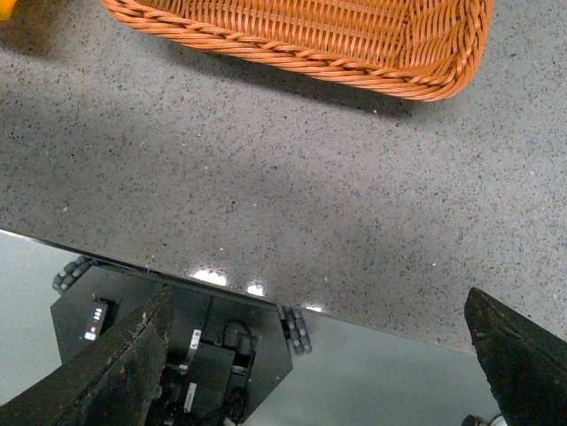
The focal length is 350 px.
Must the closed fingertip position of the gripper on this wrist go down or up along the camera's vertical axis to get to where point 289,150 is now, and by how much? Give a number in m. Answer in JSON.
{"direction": "up", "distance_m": 0.074}

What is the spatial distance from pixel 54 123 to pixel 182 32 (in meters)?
0.132

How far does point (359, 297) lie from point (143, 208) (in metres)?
0.175

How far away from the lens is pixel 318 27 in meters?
0.274

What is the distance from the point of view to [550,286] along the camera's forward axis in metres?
0.270

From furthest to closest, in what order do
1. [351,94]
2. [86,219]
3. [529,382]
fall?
[351,94], [86,219], [529,382]

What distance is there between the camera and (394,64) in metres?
0.273

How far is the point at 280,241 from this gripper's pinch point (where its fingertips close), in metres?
0.166

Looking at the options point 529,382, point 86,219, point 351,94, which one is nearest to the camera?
point 529,382

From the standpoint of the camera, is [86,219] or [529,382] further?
[86,219]

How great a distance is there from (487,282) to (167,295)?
25.6cm

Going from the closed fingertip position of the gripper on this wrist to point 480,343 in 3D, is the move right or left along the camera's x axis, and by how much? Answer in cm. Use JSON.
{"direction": "right", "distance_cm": 4.4}

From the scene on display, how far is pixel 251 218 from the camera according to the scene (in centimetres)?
26.6

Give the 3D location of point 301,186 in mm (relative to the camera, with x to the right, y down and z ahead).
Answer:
(14, -23, 271)

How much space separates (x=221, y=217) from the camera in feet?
0.871

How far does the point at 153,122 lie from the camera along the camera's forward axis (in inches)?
10.70

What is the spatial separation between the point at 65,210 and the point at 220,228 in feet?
0.380

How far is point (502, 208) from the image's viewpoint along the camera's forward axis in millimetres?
276

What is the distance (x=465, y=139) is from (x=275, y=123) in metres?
0.153

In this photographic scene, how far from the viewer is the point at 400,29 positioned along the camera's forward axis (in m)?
0.276

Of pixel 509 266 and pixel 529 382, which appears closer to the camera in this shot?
pixel 529 382

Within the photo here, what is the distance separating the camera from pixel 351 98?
28.1 cm

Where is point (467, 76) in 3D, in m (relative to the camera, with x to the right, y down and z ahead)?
(0.114, -0.087, 0.217)

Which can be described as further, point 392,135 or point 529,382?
point 392,135

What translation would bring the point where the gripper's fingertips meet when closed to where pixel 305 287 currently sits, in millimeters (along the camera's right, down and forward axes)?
(8, 30, 162)

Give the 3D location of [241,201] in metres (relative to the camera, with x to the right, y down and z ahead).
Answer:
(-0.032, -0.012, 0.268)

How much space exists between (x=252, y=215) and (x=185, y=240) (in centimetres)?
5.3
